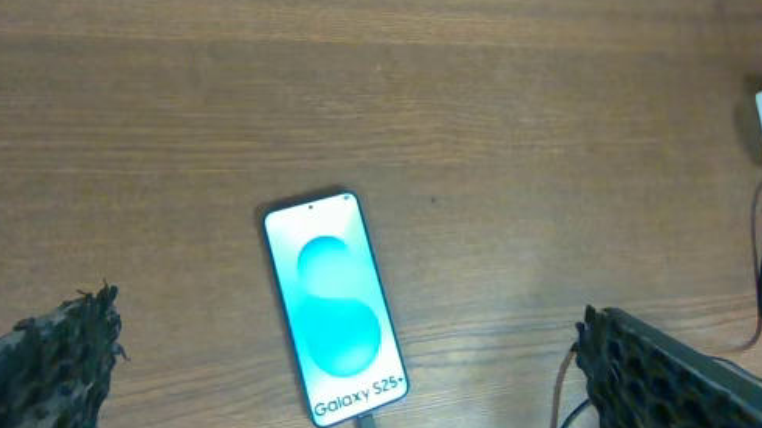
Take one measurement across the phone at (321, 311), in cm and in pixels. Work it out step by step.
True size ~ 7.4 cm
Opposite edges: (286, 321), (383, 296)
Size in pixels = sqrt((383 - 286)**2 + (321 - 296)**2) = 100 px
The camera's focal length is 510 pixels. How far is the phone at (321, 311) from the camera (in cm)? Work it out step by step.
Distance from the camera = focal length * true size / size in pixels = 510 * 7.4 / 100 = 37.7 cm
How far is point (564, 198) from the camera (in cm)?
45.4
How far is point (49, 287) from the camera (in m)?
0.333
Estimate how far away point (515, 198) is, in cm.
44.1
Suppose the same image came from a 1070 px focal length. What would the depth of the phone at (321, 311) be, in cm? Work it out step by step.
Distance from the camera = focal length * true size / size in pixels = 1070 * 7.4 / 100 = 79.2 cm
